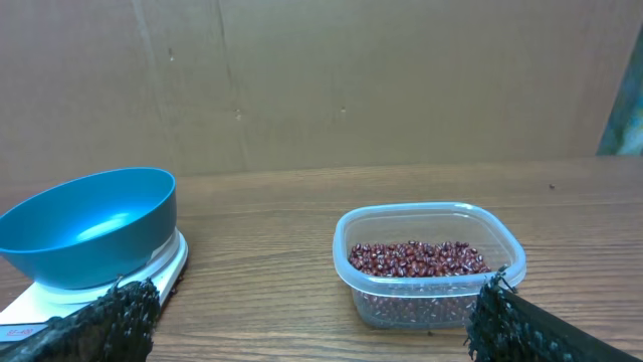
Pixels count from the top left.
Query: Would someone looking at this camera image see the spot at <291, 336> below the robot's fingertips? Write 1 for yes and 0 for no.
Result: 1.
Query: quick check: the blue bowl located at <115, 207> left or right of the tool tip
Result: Left, judging by the image.
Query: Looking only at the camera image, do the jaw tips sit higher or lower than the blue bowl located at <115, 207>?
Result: In the camera image, the jaw tips appear lower than the blue bowl located at <115, 207>.
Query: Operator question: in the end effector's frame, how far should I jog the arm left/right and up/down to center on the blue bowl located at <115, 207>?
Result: The in-plane displacement from the gripper axis to the blue bowl located at <115, 207> amounts to 26.2 centimetres to the left and 13.3 centimetres down.
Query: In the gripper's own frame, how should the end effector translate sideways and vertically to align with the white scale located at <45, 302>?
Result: You'd move 27.3 centimetres to the left and 17.4 centimetres down.
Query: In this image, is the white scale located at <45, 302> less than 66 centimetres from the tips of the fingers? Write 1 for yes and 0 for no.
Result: 1
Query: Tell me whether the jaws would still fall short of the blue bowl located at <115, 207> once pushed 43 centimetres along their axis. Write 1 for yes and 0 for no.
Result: 0
